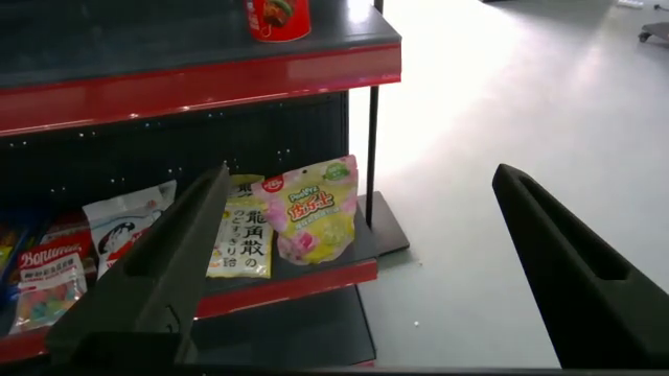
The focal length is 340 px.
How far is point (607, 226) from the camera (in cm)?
149.1
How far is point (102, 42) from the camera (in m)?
0.373
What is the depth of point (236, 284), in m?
0.631
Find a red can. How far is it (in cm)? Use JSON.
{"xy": [279, 20], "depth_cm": 33.5}
